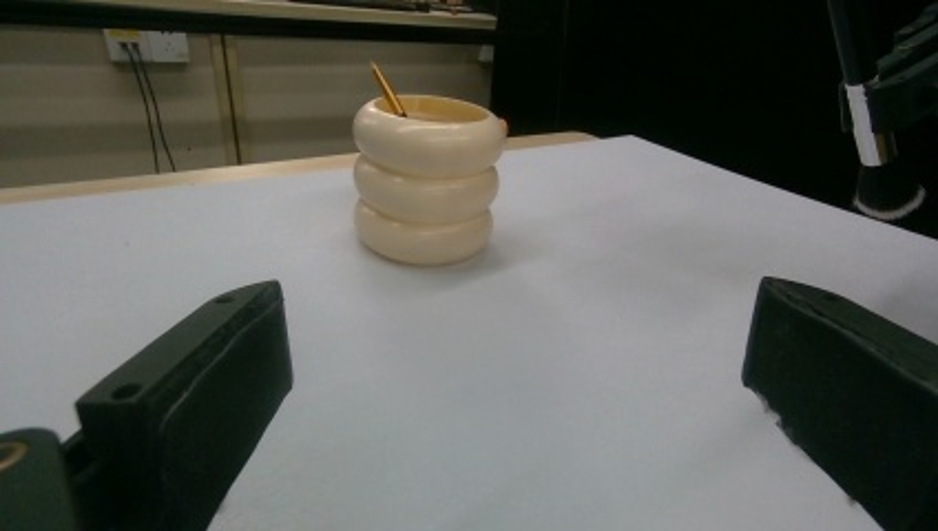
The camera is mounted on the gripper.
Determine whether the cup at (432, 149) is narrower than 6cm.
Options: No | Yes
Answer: No
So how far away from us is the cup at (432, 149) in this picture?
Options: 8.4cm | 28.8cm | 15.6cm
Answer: 28.8cm
